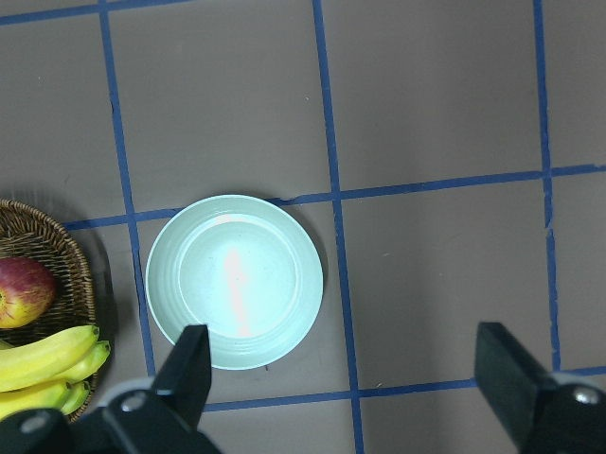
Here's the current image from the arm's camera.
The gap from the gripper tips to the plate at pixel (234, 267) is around 363 mm.
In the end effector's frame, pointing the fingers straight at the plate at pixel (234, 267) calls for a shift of 107 mm left and 81 mm down.
